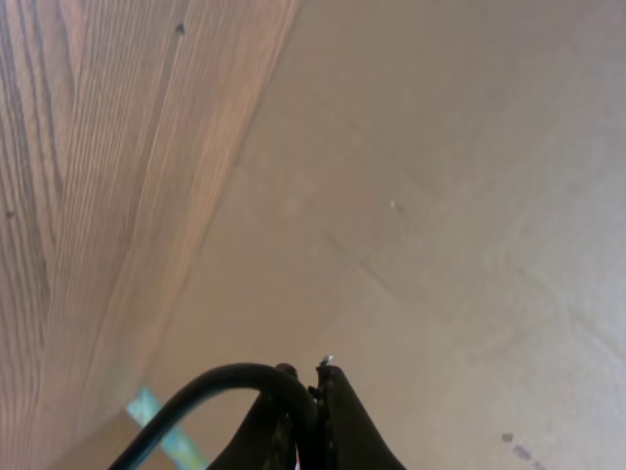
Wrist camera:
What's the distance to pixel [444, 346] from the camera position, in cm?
Somewhere near 53.5 cm.

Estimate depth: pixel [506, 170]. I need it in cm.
The camera is 42.8 cm from pixel [506, 170].

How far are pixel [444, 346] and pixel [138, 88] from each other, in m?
approx 0.449 m

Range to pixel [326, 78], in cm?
49.6 cm or so.

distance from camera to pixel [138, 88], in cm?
Depth: 37.9 cm.

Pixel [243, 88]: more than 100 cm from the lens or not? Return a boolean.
false

